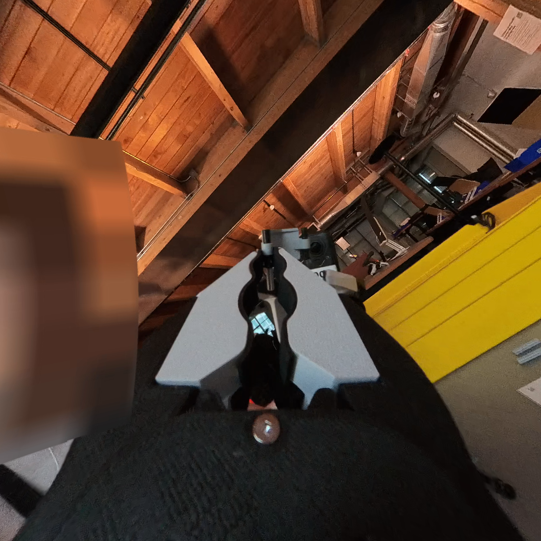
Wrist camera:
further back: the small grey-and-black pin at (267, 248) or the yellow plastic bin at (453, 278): the yellow plastic bin
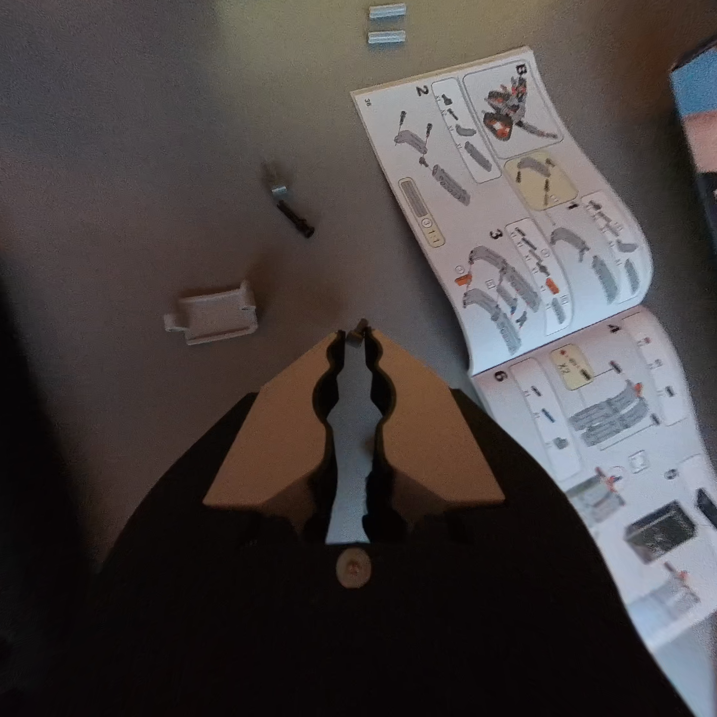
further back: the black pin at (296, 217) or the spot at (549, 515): the black pin at (296, 217)
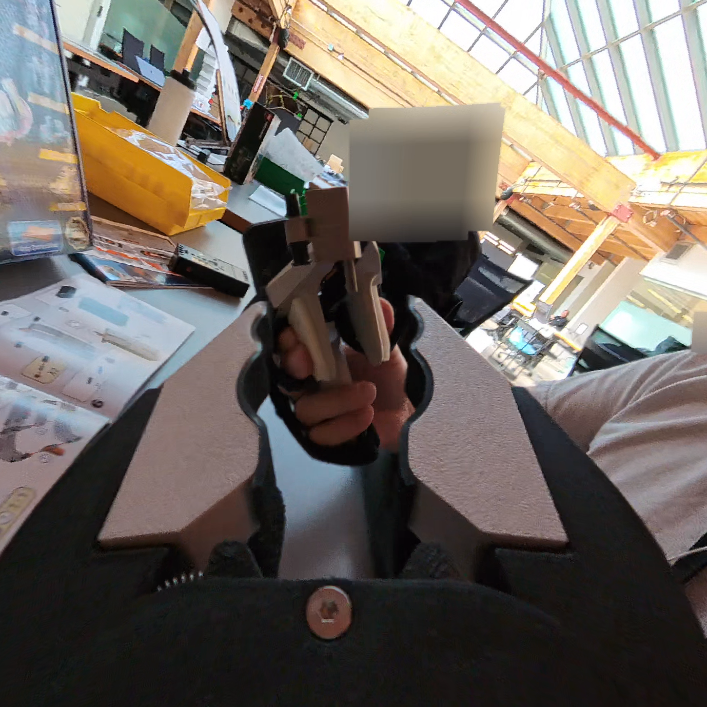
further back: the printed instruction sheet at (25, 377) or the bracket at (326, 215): the printed instruction sheet
